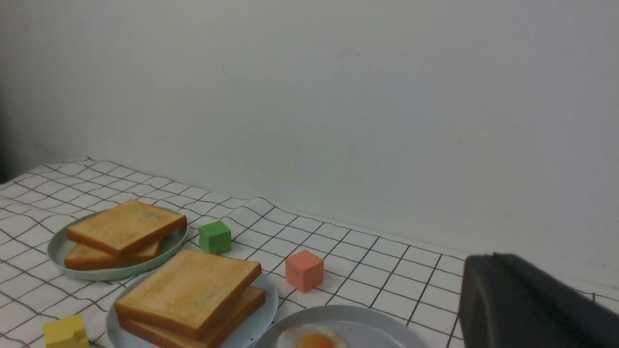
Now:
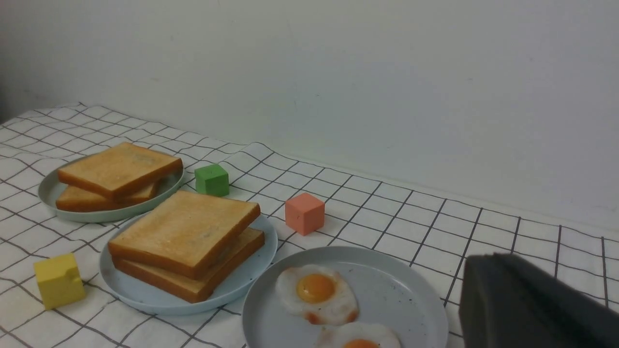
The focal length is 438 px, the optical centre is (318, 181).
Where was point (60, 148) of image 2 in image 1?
[68, 203]
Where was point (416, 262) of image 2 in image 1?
[413, 320]
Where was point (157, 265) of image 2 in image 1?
[161, 326]
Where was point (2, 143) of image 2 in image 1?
[13, 199]
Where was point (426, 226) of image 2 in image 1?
[423, 282]
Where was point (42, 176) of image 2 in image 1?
[52, 233]
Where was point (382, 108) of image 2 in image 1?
[378, 167]
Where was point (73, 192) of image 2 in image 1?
[81, 250]
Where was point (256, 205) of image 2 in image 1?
[257, 264]
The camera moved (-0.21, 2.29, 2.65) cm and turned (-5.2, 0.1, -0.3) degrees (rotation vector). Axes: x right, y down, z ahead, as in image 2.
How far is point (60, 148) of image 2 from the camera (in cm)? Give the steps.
Same point in image 1: (68, 203)
Lens distortion: small
Corrected for the turn = (68, 203) rotated by (5.2, -0.1, 0.3) degrees = (67, 162)
Disparity in y = 162 - 148 = 14 px
Pixels from centre = 162 - 181 = -19 px
Depth = (focal length × move down - pixels from centre × move ahead) / disparity = (438 × 2.29 - (-19) × 2.65) / 14 = (1003.02 - (-50.35)) / 14 = 1053.37 / 14 = 75.2 cm
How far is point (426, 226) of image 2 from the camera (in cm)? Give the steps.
Same point in image 1: (423, 282)
Lens distortion: small
Corrected for the turn = (423, 282) rotated by (5.2, -0.1, 0.3) degrees = (420, 241)
Disparity in y = 241 - 226 = 15 px
Pixels from centre = 241 - 181 = 60 px
Depth = (focal length × move down - pixels from centre × move ahead) / disparity = (438 × 2.29 - 60 × 2.65) / 15 = (1003.02 - 159) / 15 = 844.02 / 15 = 56.3 cm
